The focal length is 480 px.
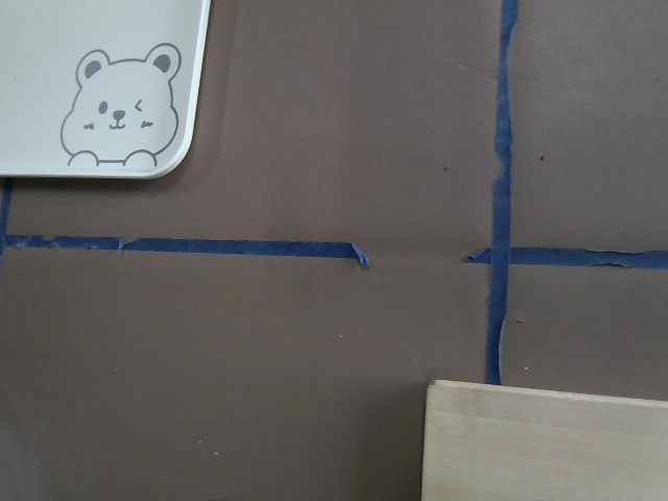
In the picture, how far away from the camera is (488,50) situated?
0.302 metres

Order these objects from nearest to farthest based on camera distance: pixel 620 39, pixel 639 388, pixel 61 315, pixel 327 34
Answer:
pixel 639 388
pixel 620 39
pixel 327 34
pixel 61 315

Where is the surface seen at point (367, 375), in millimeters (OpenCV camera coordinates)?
(20, 78, 297)

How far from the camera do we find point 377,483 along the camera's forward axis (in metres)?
0.286

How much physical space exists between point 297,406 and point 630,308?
0.201m

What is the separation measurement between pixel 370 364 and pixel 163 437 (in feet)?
0.512

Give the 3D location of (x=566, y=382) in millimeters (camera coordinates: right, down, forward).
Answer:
(126, 73, 264)

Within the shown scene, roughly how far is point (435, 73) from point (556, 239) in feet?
0.424

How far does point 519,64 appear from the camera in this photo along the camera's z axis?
0.970 ft

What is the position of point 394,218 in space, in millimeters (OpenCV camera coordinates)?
(37, -19, 306)

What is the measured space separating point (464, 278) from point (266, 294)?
5.11 inches

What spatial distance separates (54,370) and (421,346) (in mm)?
280

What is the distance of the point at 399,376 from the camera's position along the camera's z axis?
291mm

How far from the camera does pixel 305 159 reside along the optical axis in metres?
0.331

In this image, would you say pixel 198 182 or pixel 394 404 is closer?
pixel 394 404

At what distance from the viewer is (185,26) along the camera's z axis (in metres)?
0.377

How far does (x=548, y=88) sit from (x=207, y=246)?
0.803 feet

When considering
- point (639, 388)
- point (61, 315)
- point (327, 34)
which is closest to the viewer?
point (639, 388)

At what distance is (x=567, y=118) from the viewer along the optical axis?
11.13 inches

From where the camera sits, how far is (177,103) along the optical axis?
1.204 ft

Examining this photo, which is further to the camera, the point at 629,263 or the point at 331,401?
the point at 331,401

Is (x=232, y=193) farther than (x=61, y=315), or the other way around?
(x=61, y=315)

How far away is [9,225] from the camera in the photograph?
405 mm
